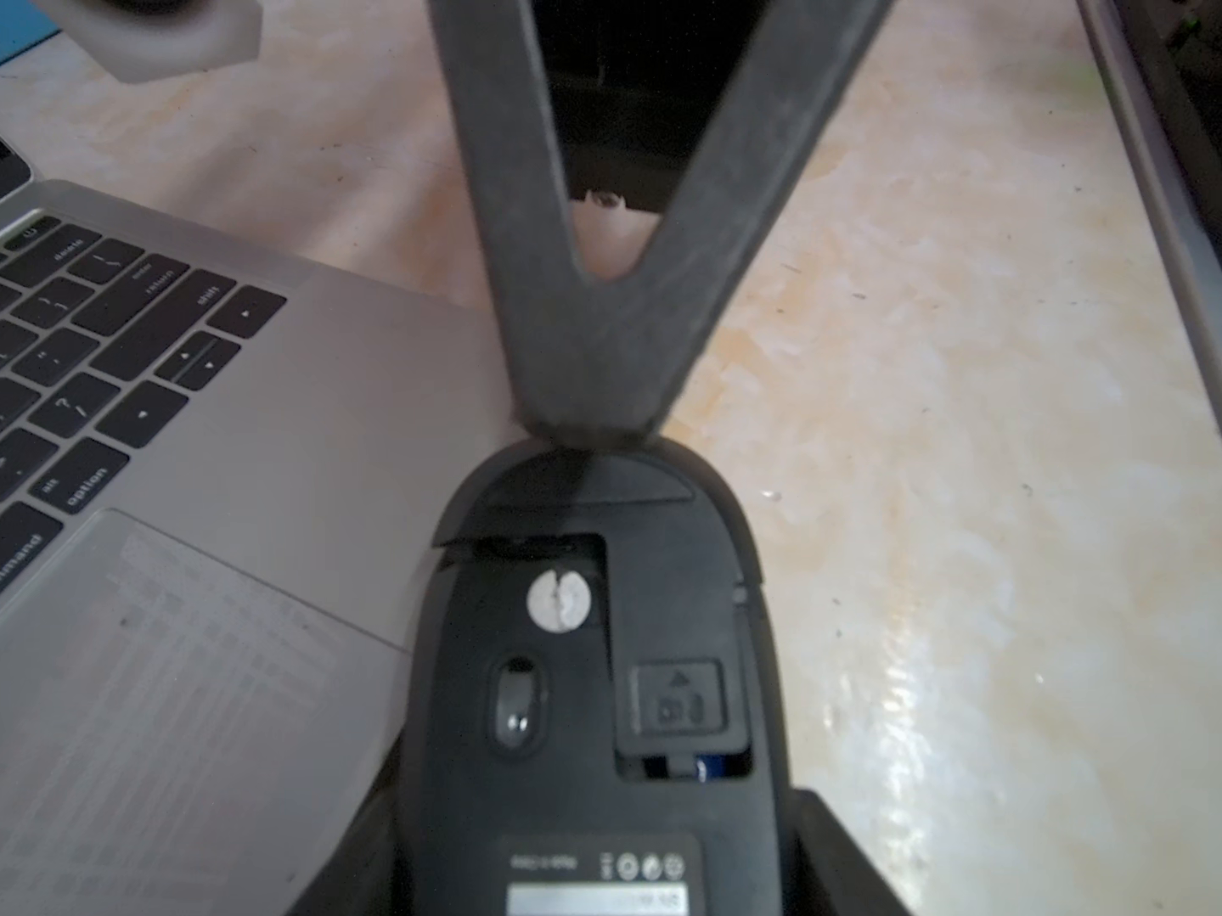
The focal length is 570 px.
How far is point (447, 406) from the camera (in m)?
0.143
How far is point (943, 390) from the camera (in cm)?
15.2
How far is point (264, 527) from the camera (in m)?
0.127
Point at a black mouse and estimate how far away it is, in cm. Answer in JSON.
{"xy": [589, 705], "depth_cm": 8.7}
